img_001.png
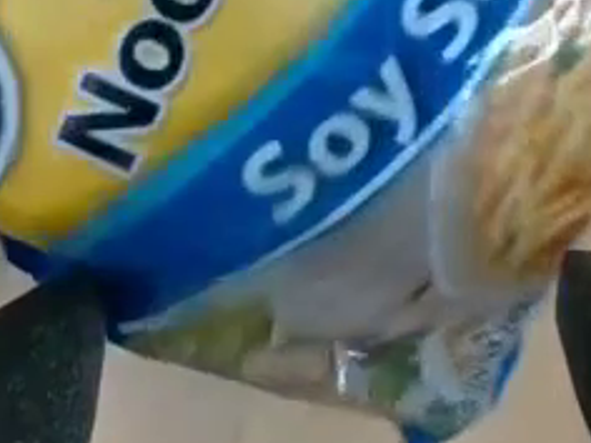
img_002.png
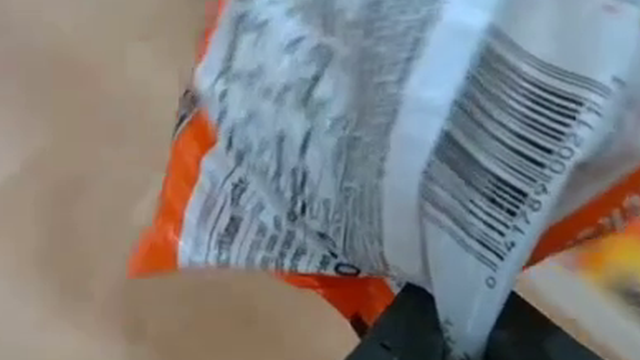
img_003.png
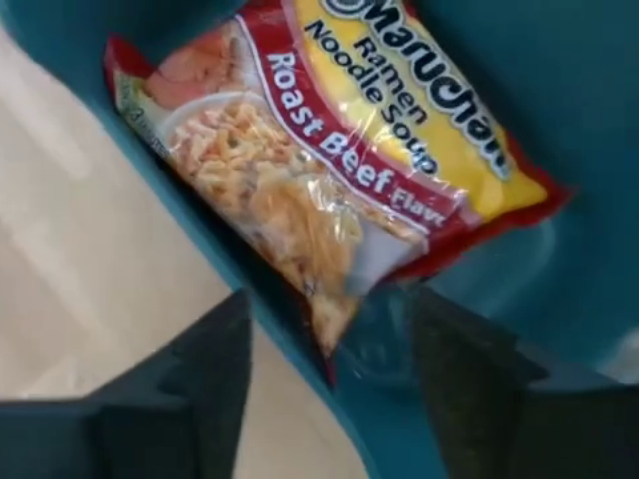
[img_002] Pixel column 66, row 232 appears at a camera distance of 23.9 cm.
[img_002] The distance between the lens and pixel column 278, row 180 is 12.3 cm.
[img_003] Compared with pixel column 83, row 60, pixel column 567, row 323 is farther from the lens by 4.9 cm.
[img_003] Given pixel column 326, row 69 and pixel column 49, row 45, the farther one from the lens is pixel column 326, row 69.
